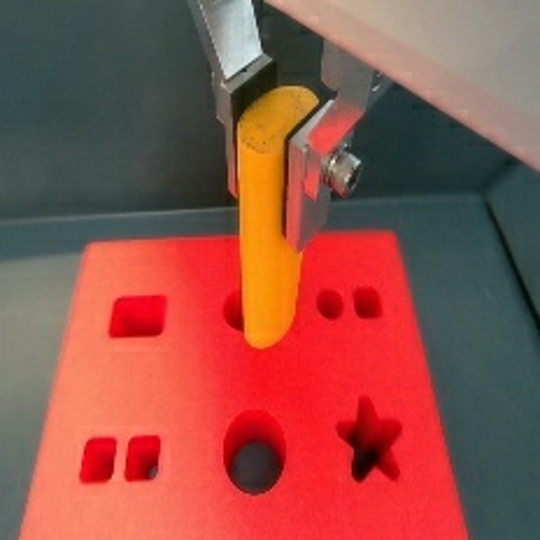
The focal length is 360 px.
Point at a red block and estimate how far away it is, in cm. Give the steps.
Pixel: (159, 394)
Edge pixels: (52, 403), (434, 403)
Size in the image = 434 - 52 = 382 px
Actual size: about 22.6 cm
Depth = focal length * actual size / size in the image = 360 * 22.6 / 382 = 21.3 cm
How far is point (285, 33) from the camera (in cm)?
27.8
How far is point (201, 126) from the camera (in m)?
0.309
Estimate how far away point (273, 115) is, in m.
0.128
